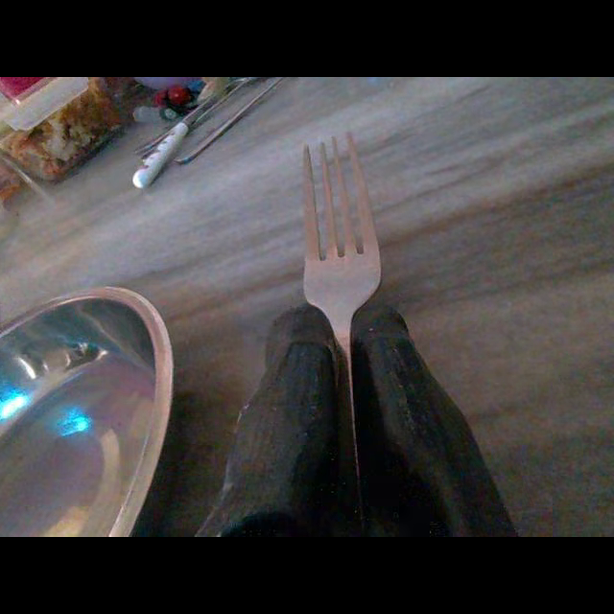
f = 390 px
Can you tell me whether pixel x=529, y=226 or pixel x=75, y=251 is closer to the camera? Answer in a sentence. Pixel x=529, y=226 is closer.
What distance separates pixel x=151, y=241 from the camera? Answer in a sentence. Its depth is about 23.7 cm.
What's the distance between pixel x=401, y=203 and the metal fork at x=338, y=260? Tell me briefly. Around 4.7 cm.
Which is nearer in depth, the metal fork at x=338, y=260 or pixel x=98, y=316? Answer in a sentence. The metal fork at x=338, y=260 is in front.
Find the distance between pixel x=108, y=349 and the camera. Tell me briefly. 15.8 cm.
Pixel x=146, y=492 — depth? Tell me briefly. Looks like 8.2 cm.
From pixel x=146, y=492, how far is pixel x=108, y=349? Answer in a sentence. I'd say 9.2 cm.
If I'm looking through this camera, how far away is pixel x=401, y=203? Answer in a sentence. I'd say 15.6 cm.
